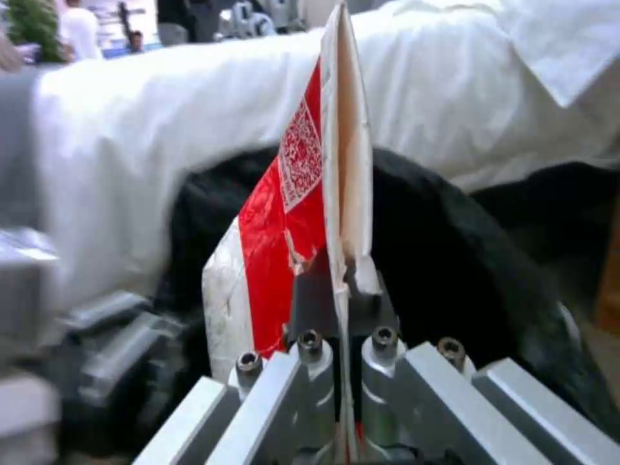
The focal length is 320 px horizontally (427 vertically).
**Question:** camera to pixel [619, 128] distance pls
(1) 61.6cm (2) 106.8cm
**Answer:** (1) 61.6cm

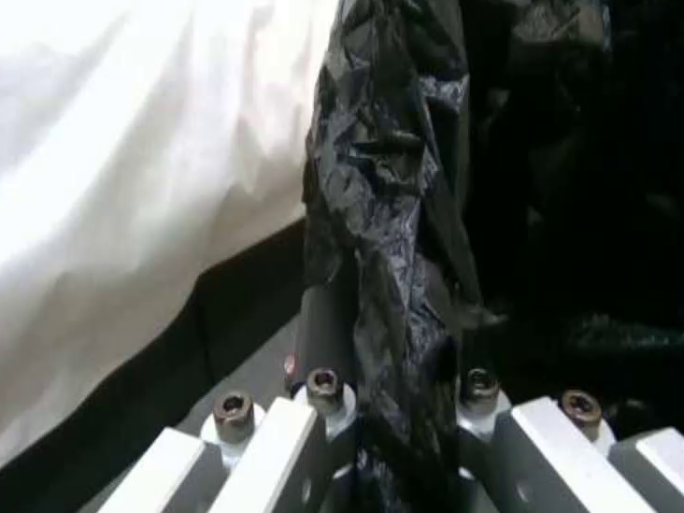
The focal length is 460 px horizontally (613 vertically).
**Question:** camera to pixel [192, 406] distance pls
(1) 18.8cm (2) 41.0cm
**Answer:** (2) 41.0cm

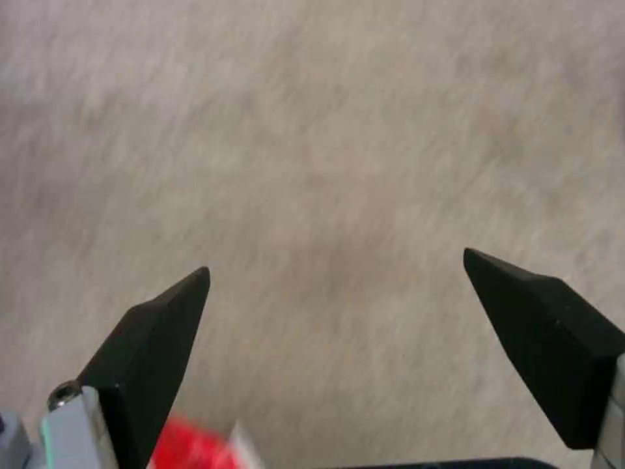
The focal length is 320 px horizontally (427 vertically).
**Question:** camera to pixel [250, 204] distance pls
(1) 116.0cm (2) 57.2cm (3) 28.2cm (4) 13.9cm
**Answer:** (3) 28.2cm

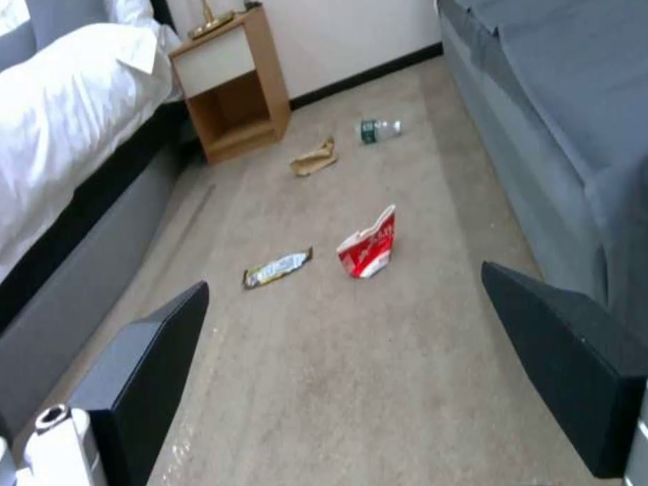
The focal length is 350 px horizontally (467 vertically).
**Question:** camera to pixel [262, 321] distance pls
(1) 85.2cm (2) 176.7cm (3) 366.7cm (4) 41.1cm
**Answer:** (1) 85.2cm

